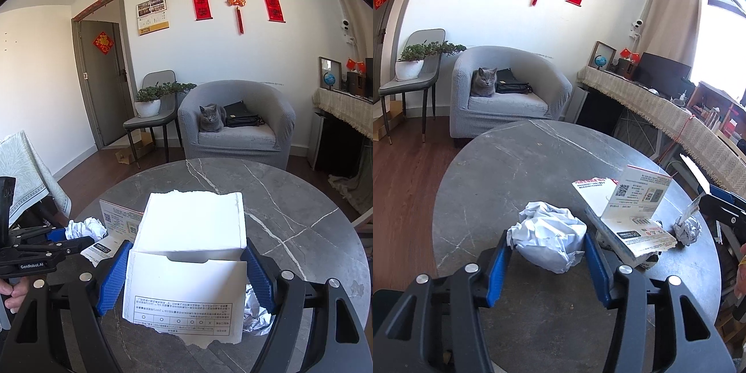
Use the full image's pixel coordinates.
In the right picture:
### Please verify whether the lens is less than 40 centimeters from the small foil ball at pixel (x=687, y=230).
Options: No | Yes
Yes

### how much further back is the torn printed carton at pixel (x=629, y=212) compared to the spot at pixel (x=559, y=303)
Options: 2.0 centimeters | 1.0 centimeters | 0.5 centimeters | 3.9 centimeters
3.9 centimeters

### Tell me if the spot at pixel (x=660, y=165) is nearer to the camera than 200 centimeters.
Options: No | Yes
Yes

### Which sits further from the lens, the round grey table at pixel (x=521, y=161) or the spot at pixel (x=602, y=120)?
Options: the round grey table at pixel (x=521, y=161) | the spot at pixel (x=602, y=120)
the spot at pixel (x=602, y=120)

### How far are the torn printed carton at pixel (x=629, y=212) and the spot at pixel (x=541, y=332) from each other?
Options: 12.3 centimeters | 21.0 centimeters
12.3 centimeters

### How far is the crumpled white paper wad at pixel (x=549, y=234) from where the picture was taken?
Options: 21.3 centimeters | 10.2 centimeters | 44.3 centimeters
10.2 centimeters

